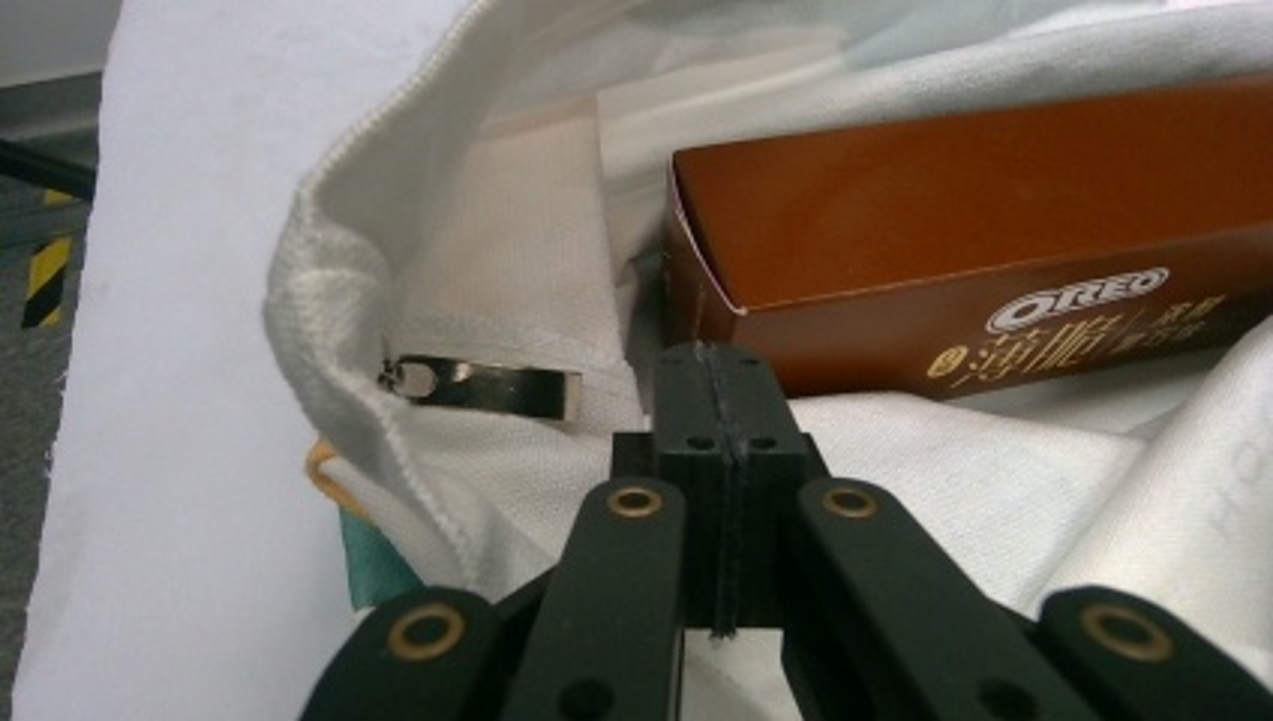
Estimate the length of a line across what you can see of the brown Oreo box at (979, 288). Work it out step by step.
True size ≈ 6.7 cm
Edges: (957, 115), (993, 389)
Apparent size = √((993 - 957)² + (389 - 115)²) = 276 px
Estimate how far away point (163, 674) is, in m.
0.13
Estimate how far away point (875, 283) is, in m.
0.12
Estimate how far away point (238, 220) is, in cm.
20.3
